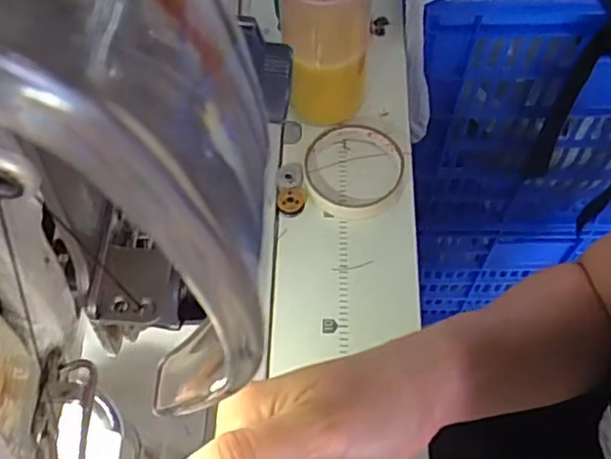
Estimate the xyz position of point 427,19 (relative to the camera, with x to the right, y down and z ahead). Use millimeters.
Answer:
(110, -189, 567)

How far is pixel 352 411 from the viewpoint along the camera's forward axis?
239 millimetres

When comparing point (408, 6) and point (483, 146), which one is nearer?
point (408, 6)

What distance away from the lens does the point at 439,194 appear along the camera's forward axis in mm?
843

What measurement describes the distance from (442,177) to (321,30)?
13.49 inches

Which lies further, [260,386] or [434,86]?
[434,86]

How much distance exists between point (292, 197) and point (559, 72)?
32.0 cm

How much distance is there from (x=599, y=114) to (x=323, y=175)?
0.35m

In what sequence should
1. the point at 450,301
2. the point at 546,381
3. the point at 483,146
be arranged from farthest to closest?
the point at 450,301
the point at 483,146
the point at 546,381

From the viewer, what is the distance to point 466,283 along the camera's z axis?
1.08m

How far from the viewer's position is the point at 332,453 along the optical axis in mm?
234

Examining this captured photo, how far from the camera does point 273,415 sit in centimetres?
24.6

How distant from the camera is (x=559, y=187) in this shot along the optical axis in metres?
0.82

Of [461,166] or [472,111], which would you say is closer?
[472,111]

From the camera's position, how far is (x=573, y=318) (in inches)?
14.86

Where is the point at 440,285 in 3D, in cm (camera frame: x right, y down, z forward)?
(23.5, 9.7, 109.7)

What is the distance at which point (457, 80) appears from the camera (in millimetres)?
643

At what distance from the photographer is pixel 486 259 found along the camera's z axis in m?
0.99

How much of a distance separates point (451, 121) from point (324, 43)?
0.24 metres

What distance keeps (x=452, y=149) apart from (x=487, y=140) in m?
0.04

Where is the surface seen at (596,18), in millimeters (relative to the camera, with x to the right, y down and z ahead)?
(259, -188, 561)

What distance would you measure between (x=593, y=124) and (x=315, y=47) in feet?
1.22

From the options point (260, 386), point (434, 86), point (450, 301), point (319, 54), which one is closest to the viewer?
point (260, 386)
